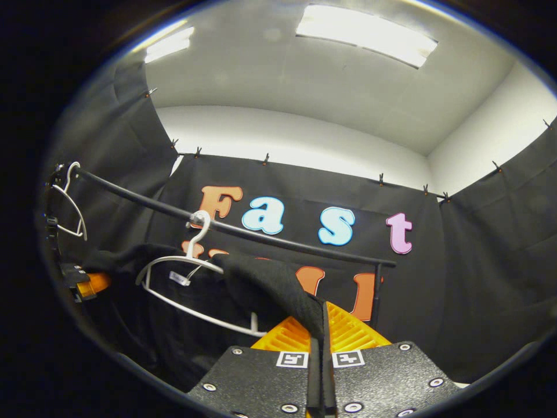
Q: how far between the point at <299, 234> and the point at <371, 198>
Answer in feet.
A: 1.7
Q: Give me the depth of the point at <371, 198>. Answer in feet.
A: 3.4
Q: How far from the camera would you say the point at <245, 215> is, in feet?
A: 3.6
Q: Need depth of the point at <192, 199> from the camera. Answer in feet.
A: 3.9
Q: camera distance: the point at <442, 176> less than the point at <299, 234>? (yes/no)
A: No
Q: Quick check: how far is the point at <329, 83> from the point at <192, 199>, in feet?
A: 6.6
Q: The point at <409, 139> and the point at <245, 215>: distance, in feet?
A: 8.4
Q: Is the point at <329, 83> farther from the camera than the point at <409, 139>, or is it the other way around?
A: point at <409, 139>
